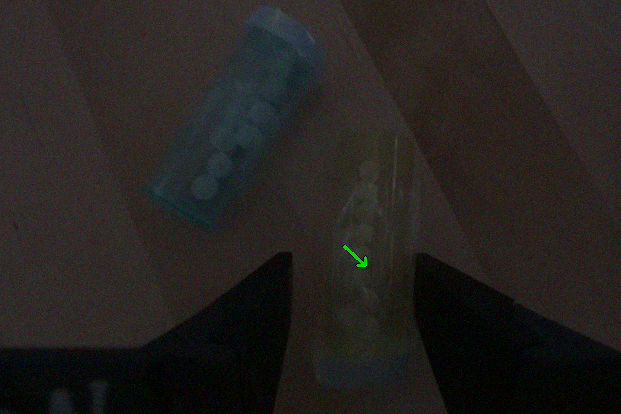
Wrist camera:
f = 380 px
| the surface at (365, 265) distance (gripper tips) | 0.5 cm |
